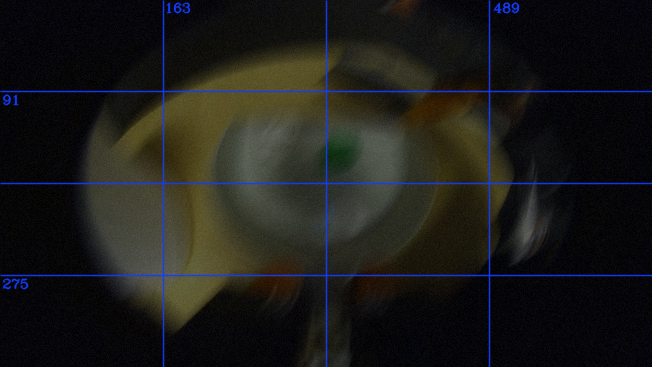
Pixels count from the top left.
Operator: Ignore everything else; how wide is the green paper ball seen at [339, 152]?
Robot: About 38 mm.
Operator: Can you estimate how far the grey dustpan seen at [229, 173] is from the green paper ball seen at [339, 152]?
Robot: About 120 mm.
